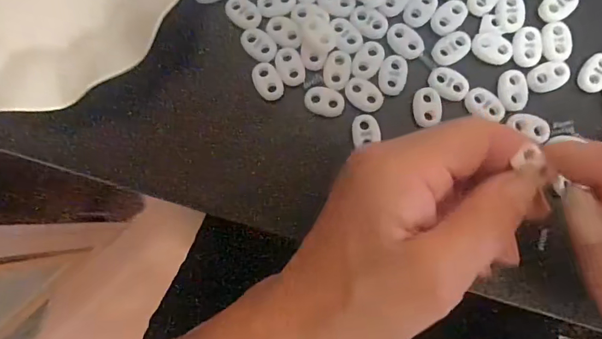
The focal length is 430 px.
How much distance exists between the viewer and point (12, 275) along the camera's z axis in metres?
0.823

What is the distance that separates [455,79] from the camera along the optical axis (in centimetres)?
23.8

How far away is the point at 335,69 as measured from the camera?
0.796ft

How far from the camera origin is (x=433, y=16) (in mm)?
244

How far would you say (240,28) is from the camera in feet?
0.813

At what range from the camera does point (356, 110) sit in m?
0.241

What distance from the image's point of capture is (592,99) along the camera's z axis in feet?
0.784

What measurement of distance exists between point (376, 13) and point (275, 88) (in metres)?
0.072

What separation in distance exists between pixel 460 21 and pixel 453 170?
0.416ft

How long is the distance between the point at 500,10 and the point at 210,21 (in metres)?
0.166

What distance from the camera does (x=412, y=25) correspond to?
0.245m

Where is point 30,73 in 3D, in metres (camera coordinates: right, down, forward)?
(-0.153, -0.054, 0.243)

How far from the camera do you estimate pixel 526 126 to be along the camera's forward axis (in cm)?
23.3

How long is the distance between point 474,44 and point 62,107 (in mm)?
229

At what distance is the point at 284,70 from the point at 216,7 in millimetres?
56

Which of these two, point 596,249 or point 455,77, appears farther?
point 455,77

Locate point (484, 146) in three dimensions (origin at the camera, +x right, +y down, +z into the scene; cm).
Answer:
(7.0, -0.9, 16.2)

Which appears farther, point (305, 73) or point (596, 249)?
point (305, 73)

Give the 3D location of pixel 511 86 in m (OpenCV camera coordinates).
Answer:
(0.116, -0.046, 0.236)

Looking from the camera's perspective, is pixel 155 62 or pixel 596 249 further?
pixel 155 62
